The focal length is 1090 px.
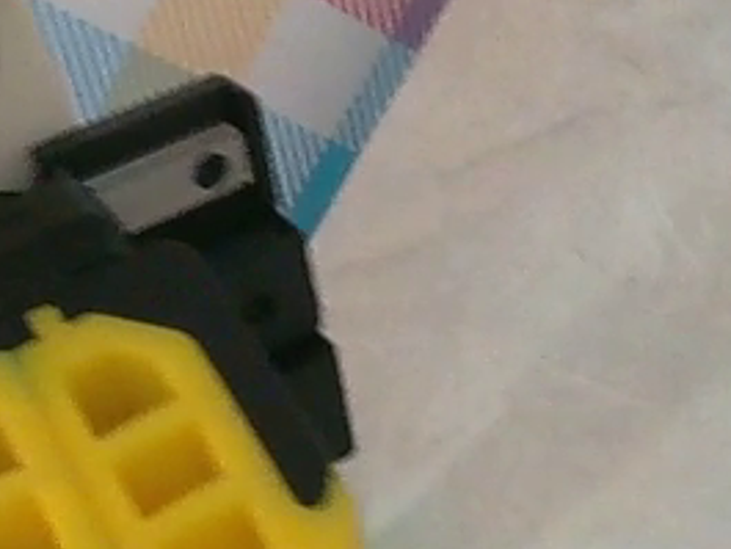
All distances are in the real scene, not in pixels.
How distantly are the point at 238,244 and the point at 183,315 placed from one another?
0.04 m

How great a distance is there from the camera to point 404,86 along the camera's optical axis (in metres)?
0.75

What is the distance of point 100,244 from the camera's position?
5.15 inches

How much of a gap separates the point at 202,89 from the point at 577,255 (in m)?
0.43

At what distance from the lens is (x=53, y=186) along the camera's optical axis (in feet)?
0.47

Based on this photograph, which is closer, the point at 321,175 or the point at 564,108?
the point at 564,108

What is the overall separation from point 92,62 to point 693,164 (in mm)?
401

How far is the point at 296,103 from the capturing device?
2.645 feet

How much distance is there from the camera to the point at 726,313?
1.598ft

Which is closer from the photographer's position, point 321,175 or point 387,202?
point 387,202

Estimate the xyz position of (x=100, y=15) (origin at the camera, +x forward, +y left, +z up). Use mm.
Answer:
(717, 180, 178)

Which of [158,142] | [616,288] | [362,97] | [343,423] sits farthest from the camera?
[362,97]

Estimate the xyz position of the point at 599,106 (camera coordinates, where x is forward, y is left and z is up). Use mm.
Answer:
(591, -118, 88)

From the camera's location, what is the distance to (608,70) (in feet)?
1.96

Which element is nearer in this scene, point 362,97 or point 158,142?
point 158,142

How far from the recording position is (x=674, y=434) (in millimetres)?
487

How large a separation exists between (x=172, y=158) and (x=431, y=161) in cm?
54.7

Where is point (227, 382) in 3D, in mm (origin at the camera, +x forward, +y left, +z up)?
(119, 15, -12)

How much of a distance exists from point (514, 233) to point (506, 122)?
7.7cm

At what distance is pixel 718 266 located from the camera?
49.9 centimetres

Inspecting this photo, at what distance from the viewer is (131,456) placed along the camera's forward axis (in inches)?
4.43

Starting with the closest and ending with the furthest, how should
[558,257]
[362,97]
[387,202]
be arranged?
[558,257] < [387,202] < [362,97]
